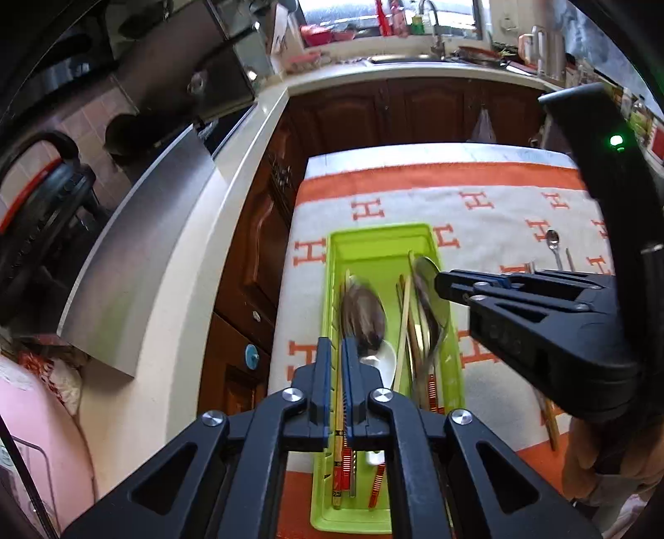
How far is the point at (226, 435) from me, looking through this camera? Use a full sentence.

In camera coordinates, the point at (226, 435) has a depth of 0.062 meters.

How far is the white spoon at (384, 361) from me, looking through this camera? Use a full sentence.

In camera coordinates, the white spoon at (384, 361) has a depth of 0.224 meters.

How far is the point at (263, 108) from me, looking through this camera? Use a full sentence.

In camera coordinates, the point at (263, 108) has a depth of 0.556 meters.

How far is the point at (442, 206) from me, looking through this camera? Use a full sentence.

In camera coordinates, the point at (442, 206) has a depth of 0.339 meters.

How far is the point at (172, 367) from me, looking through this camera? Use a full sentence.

In camera coordinates, the point at (172, 367) has a depth of 0.174 meters.

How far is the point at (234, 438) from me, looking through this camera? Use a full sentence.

In camera coordinates, the point at (234, 438) has a depth of 0.062 meters.

